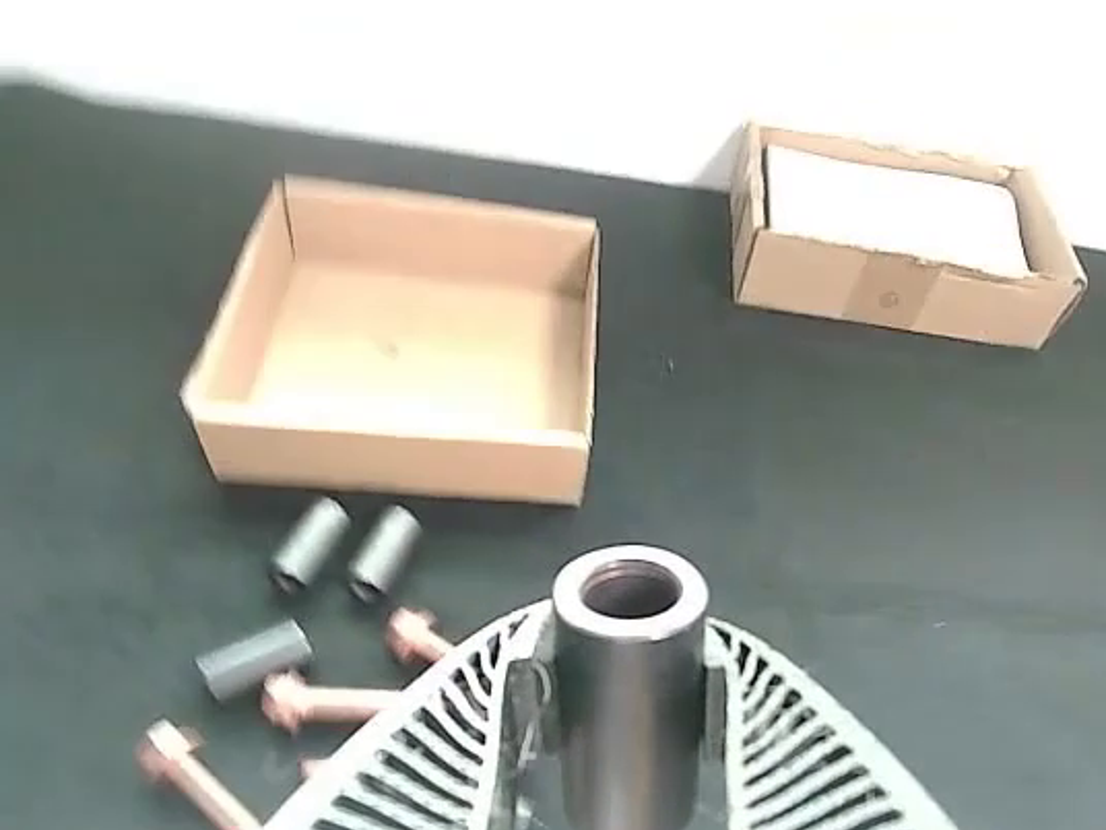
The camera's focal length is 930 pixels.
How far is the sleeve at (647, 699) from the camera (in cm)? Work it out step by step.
Actual size: about 2.0 cm
Endpoints: (551, 696), (704, 702)
Size in the image = sqrt((704 - 551)^2 + (702 - 696)^2) = 153 px
Depth = focal length * actual size / size in the image = 930 * 2.0 / 153 = 12.2 cm
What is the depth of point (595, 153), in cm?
58.4
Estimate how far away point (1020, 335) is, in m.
0.550
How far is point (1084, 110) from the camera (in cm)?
57.6
